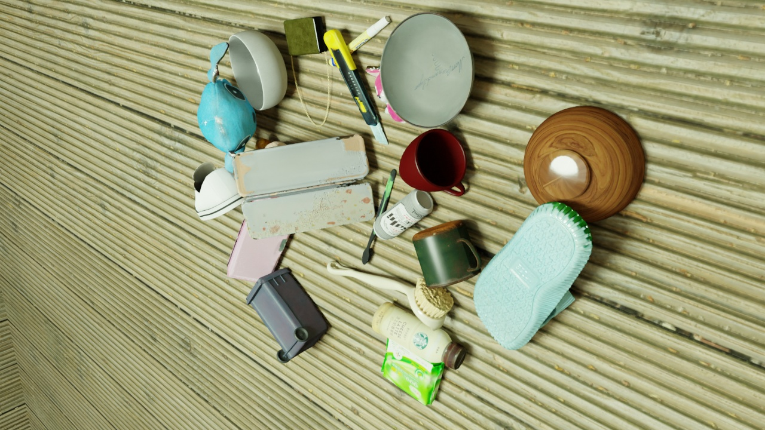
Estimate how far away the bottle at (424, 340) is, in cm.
90.8
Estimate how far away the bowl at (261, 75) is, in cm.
95.4
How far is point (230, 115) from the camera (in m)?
0.94
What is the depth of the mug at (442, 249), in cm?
80.0
